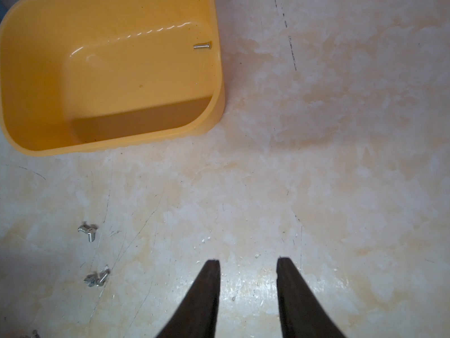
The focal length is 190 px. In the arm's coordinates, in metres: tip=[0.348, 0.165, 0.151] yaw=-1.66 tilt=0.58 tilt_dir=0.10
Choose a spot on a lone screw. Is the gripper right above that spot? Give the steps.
Lone screw: pixel (202, 45)
Going straight down, the gripper lands at: (259, 223)
Offset right in the picture ≈ -0.074 m
Offset up in the picture ≈ 0.211 m
Picture right, in the arm's axes = (cos(yaw), sin(yaw)) = (cos(-1.66), sin(-1.66)) = (-0.089, -0.996)
Picture up, in the arm's axes = (-sin(yaw), cos(yaw)) = (0.996, -0.089)
Move = offset right * picture right + offset up * picture up = -0.074 * (-0.089, -0.996) + 0.211 * (0.996, -0.089) = (0.217, 0.055) m
Goal = tip + move = (0.348, 0.165) + (0.217, 0.055) = (0.565, 0.220) m
Distance to move = sqrt(0.217^2 + 0.055^2) = 0.224 m
Lined up (within 0.02 m)? 0.224 >= 0.02, so no
